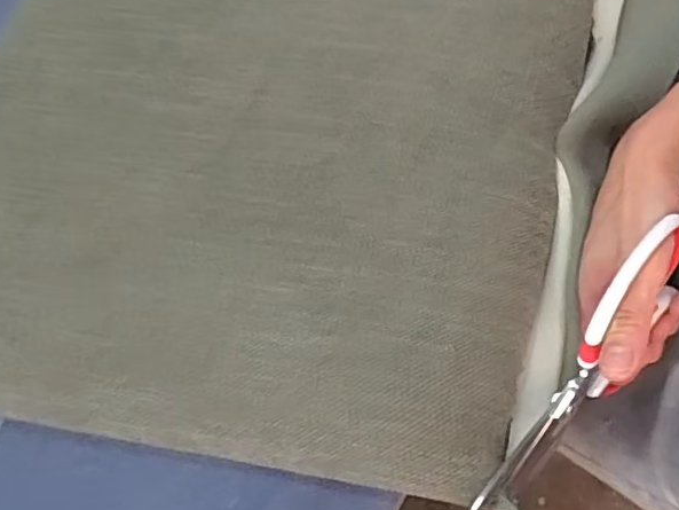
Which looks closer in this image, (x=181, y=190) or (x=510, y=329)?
(x=510, y=329)

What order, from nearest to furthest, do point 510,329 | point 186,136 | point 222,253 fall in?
1. point 510,329
2. point 222,253
3. point 186,136

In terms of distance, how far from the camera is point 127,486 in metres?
0.428

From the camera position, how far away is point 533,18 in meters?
0.422

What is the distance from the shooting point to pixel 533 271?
374 millimetres

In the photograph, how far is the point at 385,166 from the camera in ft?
1.307

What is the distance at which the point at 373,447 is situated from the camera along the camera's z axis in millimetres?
345

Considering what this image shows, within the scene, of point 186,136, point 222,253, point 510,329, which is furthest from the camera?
point 186,136

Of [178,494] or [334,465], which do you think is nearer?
[334,465]

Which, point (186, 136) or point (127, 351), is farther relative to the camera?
point (186, 136)

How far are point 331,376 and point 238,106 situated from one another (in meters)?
0.180

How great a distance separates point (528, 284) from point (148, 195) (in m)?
0.218

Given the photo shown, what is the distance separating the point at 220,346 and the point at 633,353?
0.207 metres

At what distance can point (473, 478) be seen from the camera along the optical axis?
34.0cm

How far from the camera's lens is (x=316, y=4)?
0.455 metres

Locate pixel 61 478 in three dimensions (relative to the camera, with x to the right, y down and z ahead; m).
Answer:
(-0.141, 0.120, 0.436)

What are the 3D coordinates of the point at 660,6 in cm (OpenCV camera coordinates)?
(23.0, -18.1, 45.1)

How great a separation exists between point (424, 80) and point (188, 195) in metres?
0.149

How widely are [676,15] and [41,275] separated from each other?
0.429 meters

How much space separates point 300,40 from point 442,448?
0.266 m

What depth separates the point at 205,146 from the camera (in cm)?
43.2

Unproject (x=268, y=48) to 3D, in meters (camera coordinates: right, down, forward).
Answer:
(-0.040, -0.131, 0.457)

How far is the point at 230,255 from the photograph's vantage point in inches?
15.60
